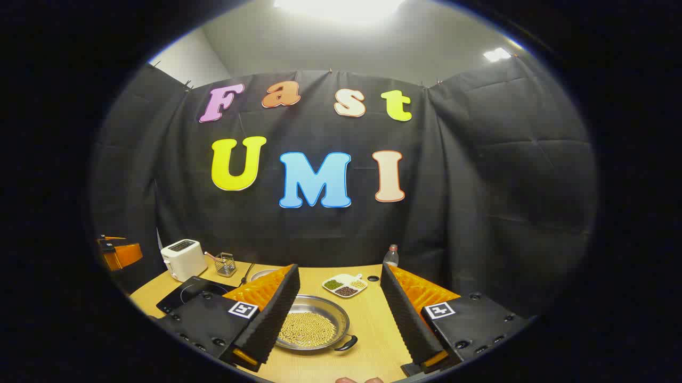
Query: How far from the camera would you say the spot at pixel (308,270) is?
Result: Seen from the camera, the spot at pixel (308,270) lies at a depth of 72.8 cm.
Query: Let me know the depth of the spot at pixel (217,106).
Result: From the lens, the spot at pixel (217,106) is about 71.8 cm away.
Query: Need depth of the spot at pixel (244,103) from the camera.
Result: From where the picture was taken, the spot at pixel (244,103) is about 74.0 cm away.
